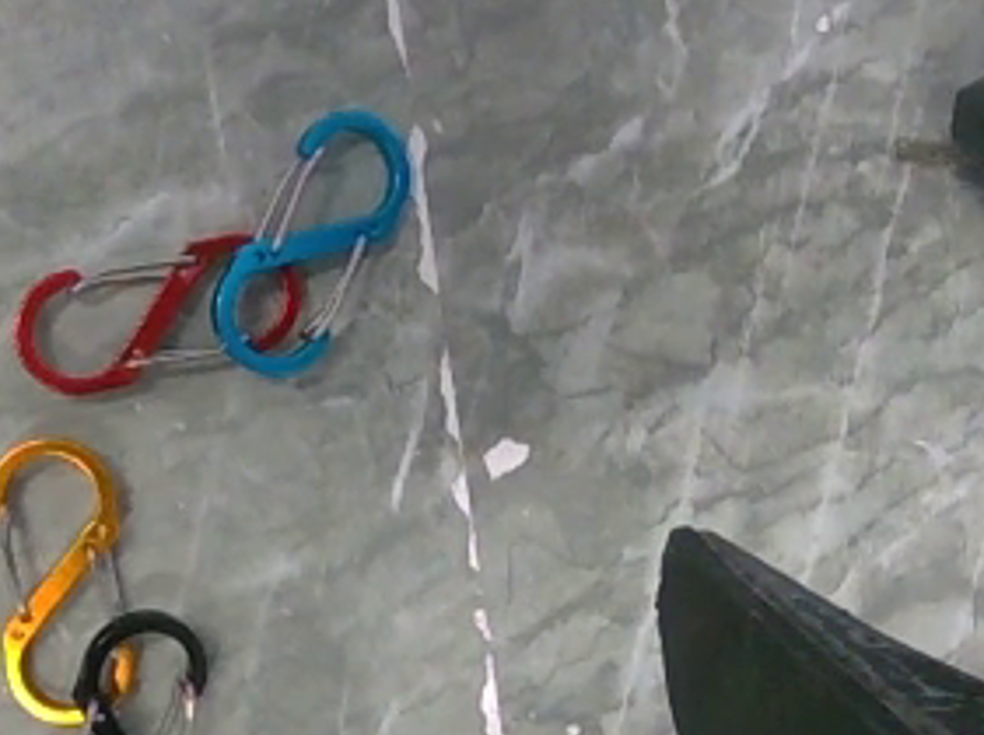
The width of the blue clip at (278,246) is 1.9cm.
